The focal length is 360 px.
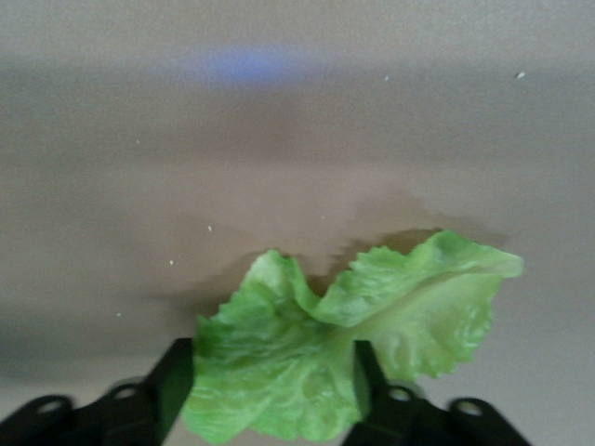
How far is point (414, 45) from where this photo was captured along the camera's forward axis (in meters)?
0.113

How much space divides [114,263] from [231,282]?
0.156 ft

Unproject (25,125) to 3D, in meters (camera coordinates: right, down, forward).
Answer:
(-0.090, -0.032, 0.117)

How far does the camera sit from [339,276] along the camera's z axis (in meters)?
0.139

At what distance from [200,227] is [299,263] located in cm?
4.3

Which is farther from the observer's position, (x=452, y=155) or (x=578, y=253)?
(x=578, y=253)

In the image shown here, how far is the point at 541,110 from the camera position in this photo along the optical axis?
0.412 feet

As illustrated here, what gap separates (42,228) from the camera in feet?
0.443

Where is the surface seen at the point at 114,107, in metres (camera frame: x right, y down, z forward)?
(-0.060, -0.038, 0.116)

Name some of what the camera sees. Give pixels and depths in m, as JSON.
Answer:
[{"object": "ruffled lettuce leaf", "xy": [343, 343], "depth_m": 0.145}]

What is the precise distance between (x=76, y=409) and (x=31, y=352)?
7.8 cm

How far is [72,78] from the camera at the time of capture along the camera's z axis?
0.111 m

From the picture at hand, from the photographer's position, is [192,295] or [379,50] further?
[192,295]

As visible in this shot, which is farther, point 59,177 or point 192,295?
point 192,295

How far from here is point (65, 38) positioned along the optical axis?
0.347 ft

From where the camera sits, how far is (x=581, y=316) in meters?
0.177

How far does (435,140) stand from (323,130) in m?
0.041

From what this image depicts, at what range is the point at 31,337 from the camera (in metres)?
0.161
